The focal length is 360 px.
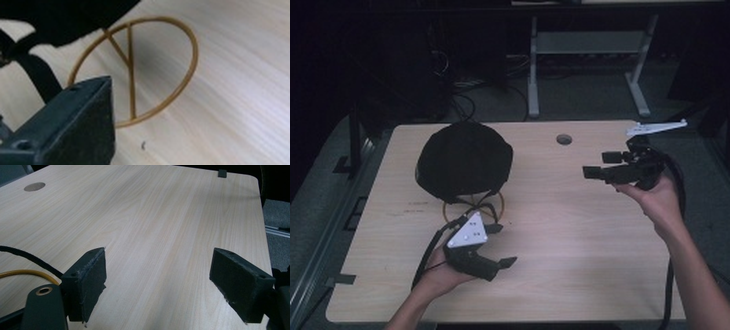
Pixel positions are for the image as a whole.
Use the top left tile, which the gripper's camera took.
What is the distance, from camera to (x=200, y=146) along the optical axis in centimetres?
32.2

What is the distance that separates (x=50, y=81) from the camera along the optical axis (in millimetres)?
302

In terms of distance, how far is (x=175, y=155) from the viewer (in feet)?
1.074

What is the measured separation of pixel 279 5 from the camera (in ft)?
1.267

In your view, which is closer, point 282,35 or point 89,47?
point 282,35

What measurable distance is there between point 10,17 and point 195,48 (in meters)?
0.199

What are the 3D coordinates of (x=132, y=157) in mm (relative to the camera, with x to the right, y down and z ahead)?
(-10, 70, 347)

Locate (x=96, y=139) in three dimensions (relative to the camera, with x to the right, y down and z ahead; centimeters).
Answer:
(-1.1, 1.3, 8.8)

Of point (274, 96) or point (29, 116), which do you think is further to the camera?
point (29, 116)

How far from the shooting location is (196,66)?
0.382 meters

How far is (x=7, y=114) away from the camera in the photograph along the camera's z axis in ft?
1.516

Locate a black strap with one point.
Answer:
(27, 65)

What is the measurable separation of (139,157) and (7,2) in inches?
6.90

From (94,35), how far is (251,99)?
0.243 meters

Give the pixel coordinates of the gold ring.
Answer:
(139, 69)

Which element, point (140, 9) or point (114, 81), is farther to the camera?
point (140, 9)

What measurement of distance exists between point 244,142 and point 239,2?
0.616 ft

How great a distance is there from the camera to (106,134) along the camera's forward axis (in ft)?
0.305

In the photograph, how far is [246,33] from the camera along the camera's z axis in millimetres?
381
